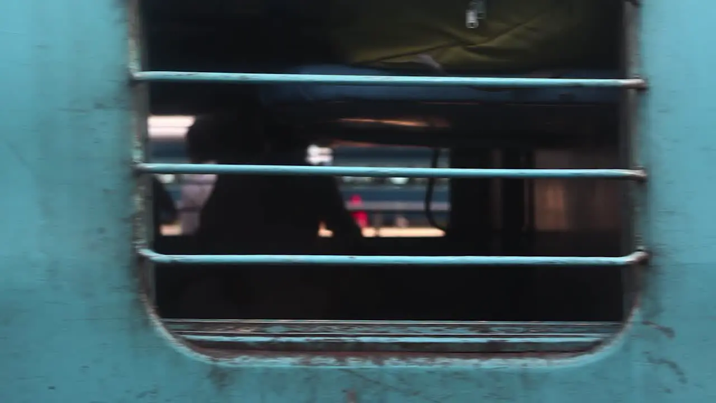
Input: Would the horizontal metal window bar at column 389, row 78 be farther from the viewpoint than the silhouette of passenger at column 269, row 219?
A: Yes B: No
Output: B
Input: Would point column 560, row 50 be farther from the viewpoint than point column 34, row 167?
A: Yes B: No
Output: A
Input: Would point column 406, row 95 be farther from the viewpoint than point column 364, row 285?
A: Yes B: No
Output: B
